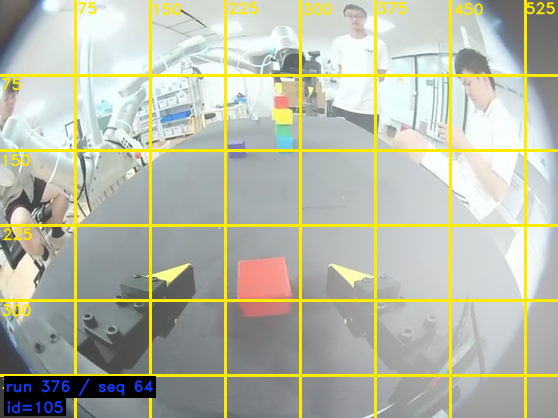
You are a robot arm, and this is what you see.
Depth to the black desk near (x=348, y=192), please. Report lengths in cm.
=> 23.3
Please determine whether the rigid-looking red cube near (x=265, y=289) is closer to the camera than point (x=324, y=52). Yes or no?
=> Yes
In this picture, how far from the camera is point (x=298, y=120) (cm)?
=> 73.1
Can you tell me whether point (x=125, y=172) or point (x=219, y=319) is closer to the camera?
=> point (x=219, y=319)
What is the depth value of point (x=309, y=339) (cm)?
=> 9.1
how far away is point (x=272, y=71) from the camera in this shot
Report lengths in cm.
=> 48.5
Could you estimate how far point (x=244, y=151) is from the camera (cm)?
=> 36.9
